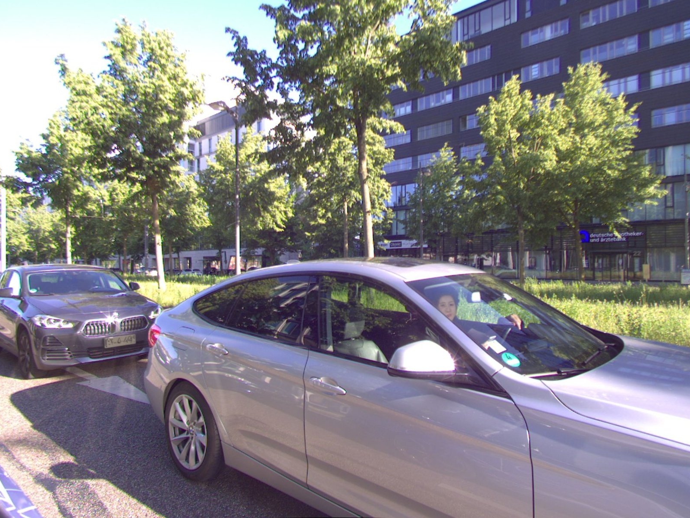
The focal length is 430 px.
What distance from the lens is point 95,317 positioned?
5703 millimetres

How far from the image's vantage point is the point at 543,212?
27.6 m

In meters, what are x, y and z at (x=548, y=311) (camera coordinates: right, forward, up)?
(1.32, 2.84, -0.33)

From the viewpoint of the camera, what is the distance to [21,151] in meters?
21.3

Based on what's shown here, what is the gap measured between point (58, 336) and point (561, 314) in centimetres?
562

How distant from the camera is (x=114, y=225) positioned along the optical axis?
147ft

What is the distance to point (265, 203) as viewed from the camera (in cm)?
2980

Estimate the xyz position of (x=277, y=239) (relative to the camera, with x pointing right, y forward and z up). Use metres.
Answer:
(-6.97, 43.91, 1.93)

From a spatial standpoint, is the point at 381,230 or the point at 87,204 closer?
the point at 87,204

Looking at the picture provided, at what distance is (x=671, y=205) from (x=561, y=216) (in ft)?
48.6

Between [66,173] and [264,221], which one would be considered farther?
[264,221]

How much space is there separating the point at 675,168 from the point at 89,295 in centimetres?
4320

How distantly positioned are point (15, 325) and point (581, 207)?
91.7 ft

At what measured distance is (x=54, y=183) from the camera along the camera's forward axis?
23.4 metres

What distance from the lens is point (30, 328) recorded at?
5425 mm

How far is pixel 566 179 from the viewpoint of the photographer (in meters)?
17.6

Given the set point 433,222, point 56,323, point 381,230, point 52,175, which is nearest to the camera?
point 56,323

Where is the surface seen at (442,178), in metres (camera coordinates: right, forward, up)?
(7.35, 32.91, 5.97)

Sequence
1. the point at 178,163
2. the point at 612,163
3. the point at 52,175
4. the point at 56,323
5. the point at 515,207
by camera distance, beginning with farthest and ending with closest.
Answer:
the point at 612,163, the point at 52,175, the point at 515,207, the point at 178,163, the point at 56,323

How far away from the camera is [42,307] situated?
5555 millimetres

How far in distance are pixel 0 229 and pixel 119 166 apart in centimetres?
2455

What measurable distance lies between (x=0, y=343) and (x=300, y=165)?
750cm
